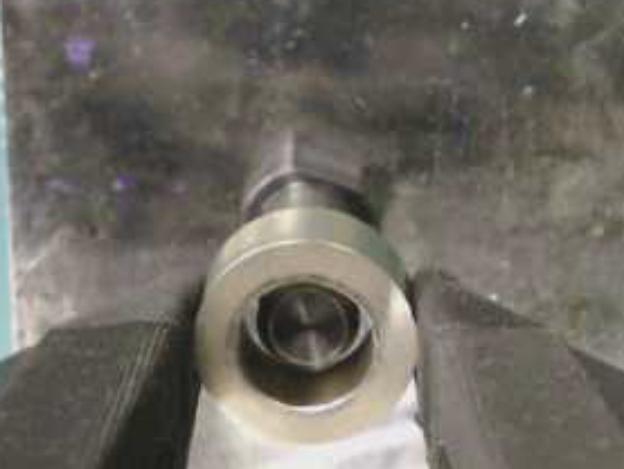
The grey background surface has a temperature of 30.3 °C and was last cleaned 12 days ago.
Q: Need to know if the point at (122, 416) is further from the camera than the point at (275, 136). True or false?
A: false
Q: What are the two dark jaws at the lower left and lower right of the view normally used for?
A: Gripping objects
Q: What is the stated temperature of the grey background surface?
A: 30.3 °C
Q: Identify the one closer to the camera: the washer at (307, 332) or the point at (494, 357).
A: point at (494, 357)
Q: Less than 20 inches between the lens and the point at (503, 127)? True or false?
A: true
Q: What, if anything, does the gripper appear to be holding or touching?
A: A metal ring
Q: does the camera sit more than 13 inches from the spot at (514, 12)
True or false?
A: false
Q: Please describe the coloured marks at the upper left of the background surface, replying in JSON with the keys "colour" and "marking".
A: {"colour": "purple", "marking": "spots"}
